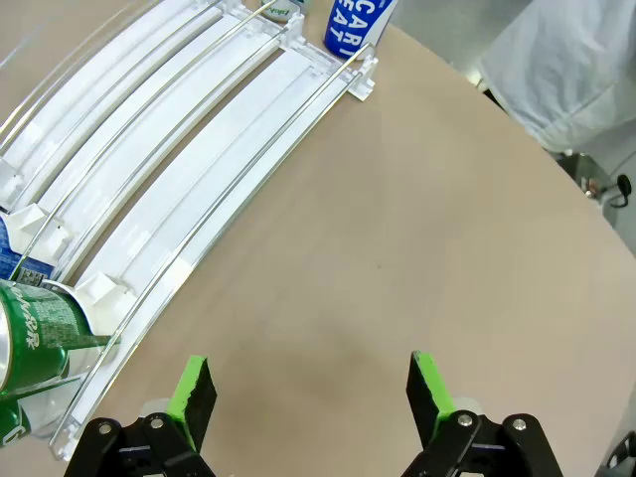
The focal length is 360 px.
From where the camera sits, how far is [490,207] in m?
0.294

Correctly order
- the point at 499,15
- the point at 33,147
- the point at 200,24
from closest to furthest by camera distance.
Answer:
the point at 33,147 < the point at 200,24 < the point at 499,15

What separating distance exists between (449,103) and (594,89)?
1.303 feet

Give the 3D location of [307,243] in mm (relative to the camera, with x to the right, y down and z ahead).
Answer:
(-8, -1, 260)

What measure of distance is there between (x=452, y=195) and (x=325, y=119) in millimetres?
124

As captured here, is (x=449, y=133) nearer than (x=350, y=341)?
No

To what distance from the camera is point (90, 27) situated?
0.269 m

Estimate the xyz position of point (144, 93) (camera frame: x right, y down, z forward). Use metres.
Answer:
(-0.145, -0.126, 0.258)

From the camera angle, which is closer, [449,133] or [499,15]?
[449,133]

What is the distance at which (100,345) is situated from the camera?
0.177m

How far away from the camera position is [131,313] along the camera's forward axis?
219 mm

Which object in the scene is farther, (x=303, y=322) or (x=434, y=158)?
(x=434, y=158)

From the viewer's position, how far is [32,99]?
0.798ft

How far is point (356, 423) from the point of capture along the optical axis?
0.239m

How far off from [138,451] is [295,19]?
31.0 cm

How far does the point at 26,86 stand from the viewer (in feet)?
0.806

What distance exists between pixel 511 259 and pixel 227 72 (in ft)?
0.964

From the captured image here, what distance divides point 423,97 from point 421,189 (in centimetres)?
9.4

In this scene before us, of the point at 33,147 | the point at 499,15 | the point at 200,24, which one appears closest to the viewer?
the point at 33,147

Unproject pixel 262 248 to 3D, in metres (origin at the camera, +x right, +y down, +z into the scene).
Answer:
(-0.040, 0.002, 0.254)

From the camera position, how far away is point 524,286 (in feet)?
0.935

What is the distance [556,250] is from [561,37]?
422mm

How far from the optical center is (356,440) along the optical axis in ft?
0.777
